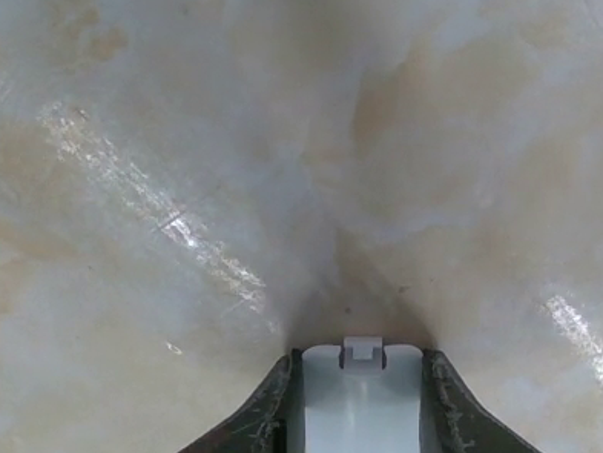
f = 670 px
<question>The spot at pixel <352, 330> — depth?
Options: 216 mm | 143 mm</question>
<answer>143 mm</answer>
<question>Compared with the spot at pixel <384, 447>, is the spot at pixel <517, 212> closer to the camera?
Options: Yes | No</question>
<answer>Yes</answer>
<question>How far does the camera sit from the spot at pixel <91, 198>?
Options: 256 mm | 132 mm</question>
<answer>132 mm</answer>
